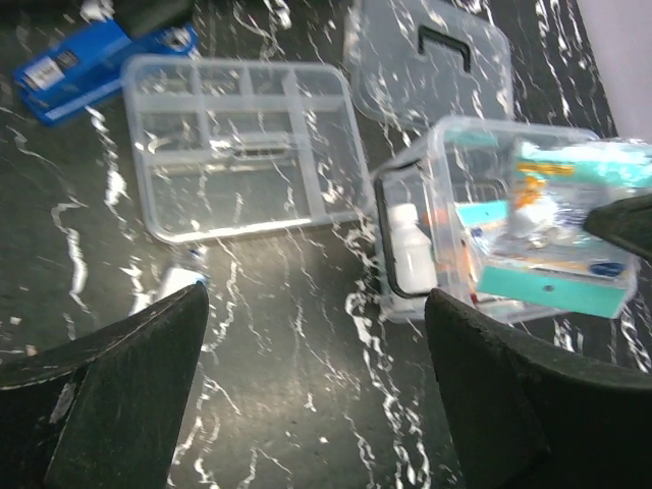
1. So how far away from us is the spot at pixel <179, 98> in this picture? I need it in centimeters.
34.5 centimeters
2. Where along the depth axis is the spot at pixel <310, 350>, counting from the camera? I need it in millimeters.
359 millimeters
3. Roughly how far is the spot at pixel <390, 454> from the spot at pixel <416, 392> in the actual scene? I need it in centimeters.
6.3 centimeters
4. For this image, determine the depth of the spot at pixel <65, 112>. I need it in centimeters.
30.6 centimeters
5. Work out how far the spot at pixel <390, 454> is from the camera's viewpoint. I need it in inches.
14.7 inches
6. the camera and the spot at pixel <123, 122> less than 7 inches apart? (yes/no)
no
